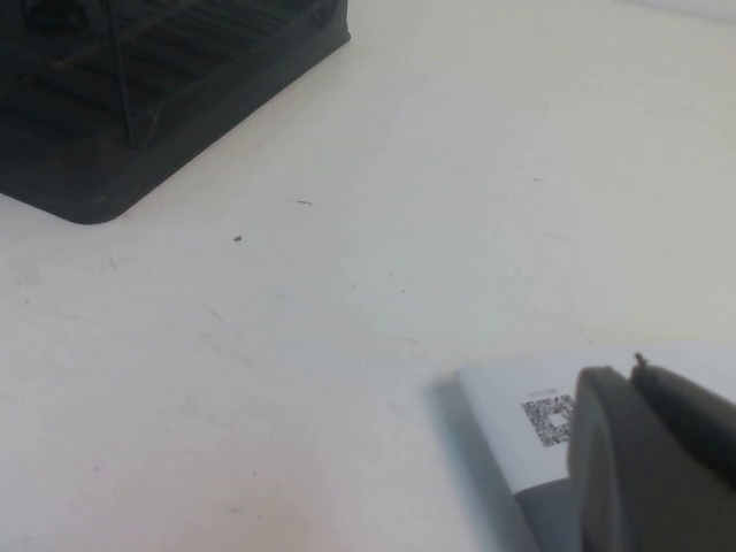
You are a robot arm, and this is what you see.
the QR code at 550,422 distance from lens (inches) ... 9.9
proximity winner the point at 469,373 vs the point at 235,526 ... point at 235,526
distance camera to the point at 556,62 (inches) ... 21.7
the point at 469,216 range from camera (inches) ... 14.7
the point at 46,345 distance from lens (inches) ... 10.8
sensor-to-point at 652,160 distance (inches) ... 17.5
the point at 296,200 depth from viewpoint (inches) ... 14.5
